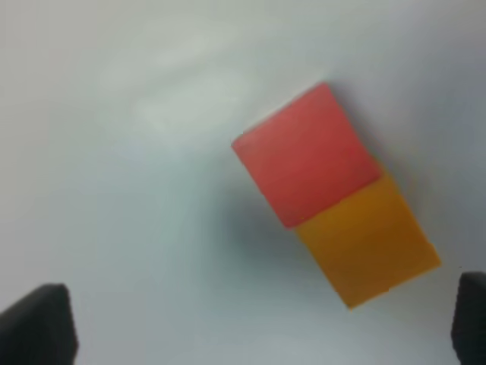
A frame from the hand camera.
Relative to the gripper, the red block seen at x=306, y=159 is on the right.
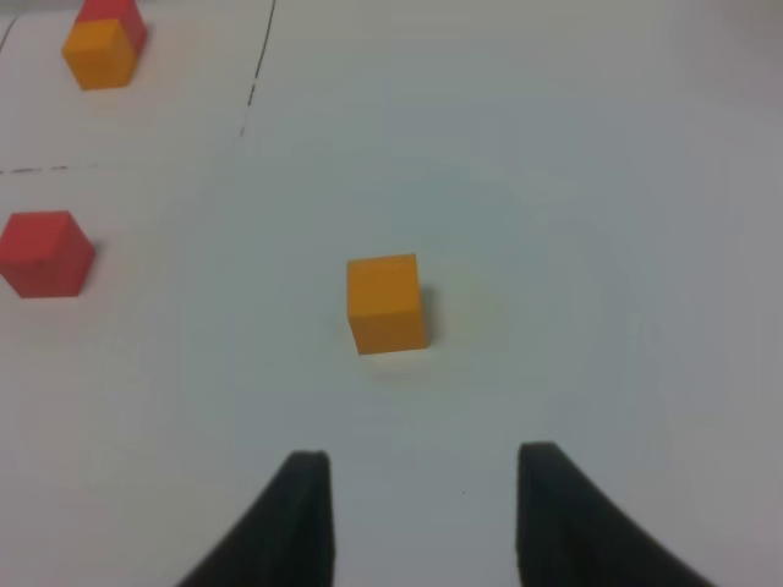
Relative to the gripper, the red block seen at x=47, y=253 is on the left.
